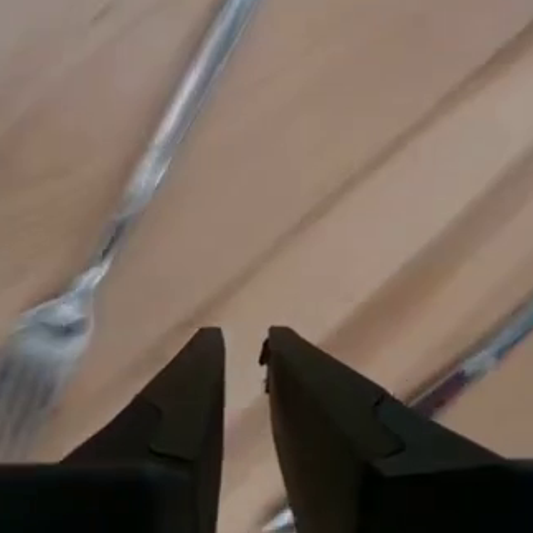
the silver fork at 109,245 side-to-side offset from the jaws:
left: 0.038 metres
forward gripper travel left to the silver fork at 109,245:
0.060 metres
